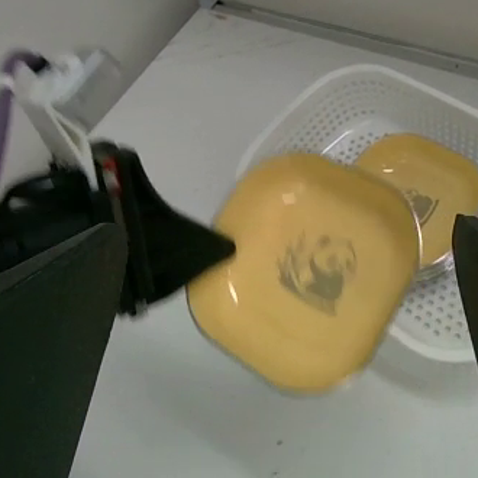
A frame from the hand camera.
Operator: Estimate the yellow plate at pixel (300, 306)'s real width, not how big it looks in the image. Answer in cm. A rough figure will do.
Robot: Roughly 13 cm.
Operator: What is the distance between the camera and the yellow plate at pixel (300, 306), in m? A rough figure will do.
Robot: Roughly 0.39 m.
